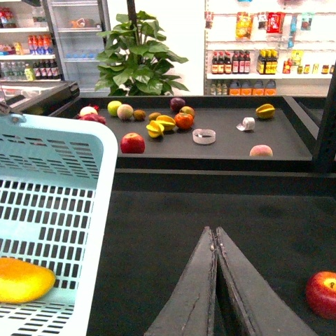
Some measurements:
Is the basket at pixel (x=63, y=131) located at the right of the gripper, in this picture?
nope

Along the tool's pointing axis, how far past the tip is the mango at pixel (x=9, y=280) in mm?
The approach depth from the fingertips to the mango at pixel (x=9, y=280) is about 191 millimetres.

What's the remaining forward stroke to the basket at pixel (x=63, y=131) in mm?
The approach-axis offset between the TCP and the basket at pixel (x=63, y=131) is 245 millimetres.

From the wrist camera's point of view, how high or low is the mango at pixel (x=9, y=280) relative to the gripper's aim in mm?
In the eye-in-hand camera, the up/down gap between the gripper's aim and the mango at pixel (x=9, y=280) is 268 millimetres down.

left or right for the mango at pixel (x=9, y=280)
To grasp the mango at pixel (x=9, y=280), the jaws have to slide left.

